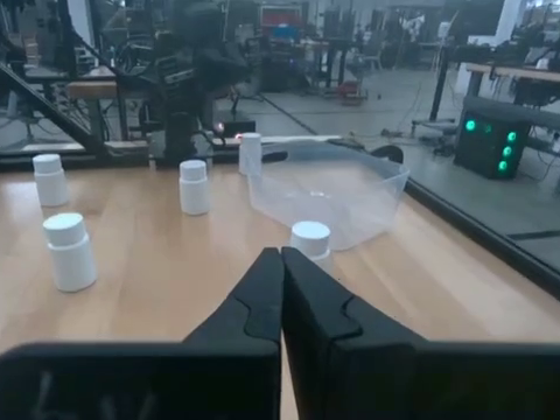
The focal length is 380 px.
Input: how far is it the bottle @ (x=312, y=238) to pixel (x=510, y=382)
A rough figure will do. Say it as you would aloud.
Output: thirty-one centimetres
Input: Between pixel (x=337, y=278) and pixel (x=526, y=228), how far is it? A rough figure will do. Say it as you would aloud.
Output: two hundred fifty-one centimetres
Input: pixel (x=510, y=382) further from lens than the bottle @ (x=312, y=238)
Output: no
